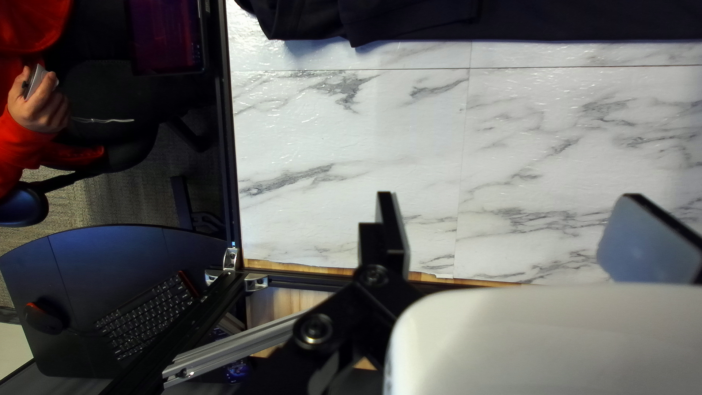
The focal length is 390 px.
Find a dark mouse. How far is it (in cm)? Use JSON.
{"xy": [40, 318], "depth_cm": 92.3}
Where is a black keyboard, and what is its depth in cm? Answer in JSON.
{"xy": [130, 327], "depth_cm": 88.3}
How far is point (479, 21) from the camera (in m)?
0.441
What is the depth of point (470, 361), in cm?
6.7
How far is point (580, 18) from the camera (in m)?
0.423
